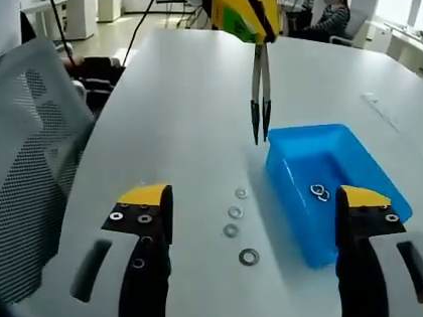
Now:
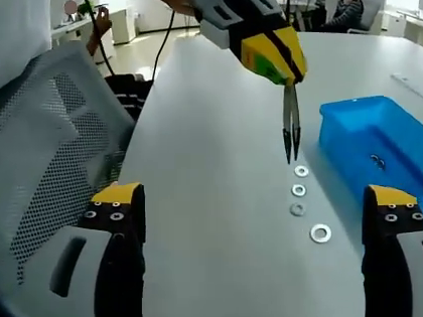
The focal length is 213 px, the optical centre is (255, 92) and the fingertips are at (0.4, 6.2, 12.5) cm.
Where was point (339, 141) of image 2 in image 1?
[285, 168]
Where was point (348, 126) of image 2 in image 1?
[297, 153]
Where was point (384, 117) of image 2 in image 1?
[339, 145]
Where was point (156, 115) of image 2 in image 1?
[121, 107]
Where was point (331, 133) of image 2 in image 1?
[277, 160]
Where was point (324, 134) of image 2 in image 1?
[271, 159]
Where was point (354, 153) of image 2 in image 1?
[298, 182]
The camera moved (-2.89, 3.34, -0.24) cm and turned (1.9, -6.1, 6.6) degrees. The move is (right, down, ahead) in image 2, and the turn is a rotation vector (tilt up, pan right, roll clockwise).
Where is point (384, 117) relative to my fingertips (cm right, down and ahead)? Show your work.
Same point in image 1: (339, 145)
Lens distortion: large, but it mostly cancels out here
Without the rotation = (339, 145) rotated by (-1.9, 6.1, -6.6) degrees = (374, 144)
Shift in y = 144 - 117 = 27 px
Pixels from centre = 144 - 92 = 52 px
Depth = (focal length * move down - pixels from centre * move ahead) / shift = (213 * 3.34 - 52 * (-0.24)) / 27 = (711.42 - (-12.48)) / 27 = 723.9 / 27 = 26.8 cm
Right of the camera ~ 18.7 cm
Down from the camera ~ 3.6 cm
Offset = (right, down, depth) - fingertips = (18.7, 3.6, 26.8) - (0.4, 6.2, 12.5) = (18.3, -2.6, 14.3) cm
Would the fingertips close on that exact spot? no
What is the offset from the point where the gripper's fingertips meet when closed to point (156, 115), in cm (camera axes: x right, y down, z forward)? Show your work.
Same point in image 1: (121, 107)
Lens distortion: too large to triangulate
Depth ~ 31.0 cm
Right of the camera ~ -15.7 cm
Down from the camera ~ 3.6 cm
Offset = (right, down, depth) - fingertips = (-15.7, 3.6, 31.0) - (0.4, 6.2, 12.5) = (-16.1, -2.6, 18.5) cm
Would the fingertips close on that exact spot? no
